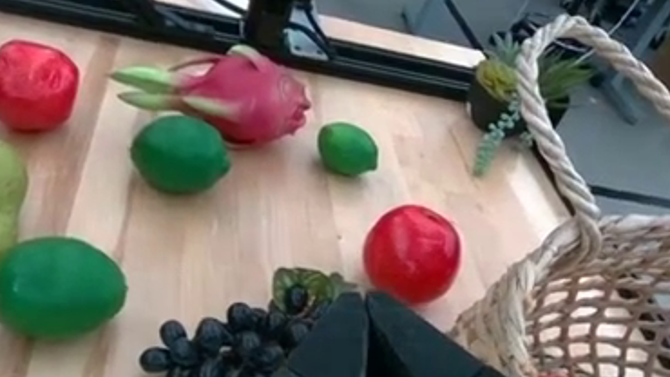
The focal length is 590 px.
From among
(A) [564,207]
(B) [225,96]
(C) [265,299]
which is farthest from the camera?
(A) [564,207]

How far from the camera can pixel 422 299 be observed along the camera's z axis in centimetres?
48.0

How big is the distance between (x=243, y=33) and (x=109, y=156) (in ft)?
0.935

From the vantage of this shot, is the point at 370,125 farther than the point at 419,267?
Yes

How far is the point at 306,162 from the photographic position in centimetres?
61.5

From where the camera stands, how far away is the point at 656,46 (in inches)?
135.64

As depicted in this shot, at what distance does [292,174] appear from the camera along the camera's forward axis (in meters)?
0.593

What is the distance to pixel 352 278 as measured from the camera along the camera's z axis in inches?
20.08

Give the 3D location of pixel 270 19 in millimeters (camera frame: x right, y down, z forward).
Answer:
(-80, -207, 723)

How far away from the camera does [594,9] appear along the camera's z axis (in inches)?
136.77

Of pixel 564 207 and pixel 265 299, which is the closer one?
pixel 265 299

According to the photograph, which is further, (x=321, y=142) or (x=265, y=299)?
(x=321, y=142)

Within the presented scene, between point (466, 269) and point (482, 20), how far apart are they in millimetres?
3120

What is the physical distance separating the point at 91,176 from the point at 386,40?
52.1cm

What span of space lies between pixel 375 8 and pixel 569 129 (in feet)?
3.868

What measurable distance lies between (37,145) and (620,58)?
1.513ft

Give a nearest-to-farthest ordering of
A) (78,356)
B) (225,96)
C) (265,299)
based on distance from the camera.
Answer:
(78,356), (265,299), (225,96)

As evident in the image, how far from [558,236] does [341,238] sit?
0.898 ft

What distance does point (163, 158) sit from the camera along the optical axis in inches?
19.28

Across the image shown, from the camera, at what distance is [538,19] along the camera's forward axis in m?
3.406

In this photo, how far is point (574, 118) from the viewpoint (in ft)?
9.420

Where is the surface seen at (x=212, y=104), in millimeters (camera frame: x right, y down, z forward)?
(-114, -78, 541)

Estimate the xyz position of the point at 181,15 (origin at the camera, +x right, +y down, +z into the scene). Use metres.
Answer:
(-0.192, -0.216, 0.730)
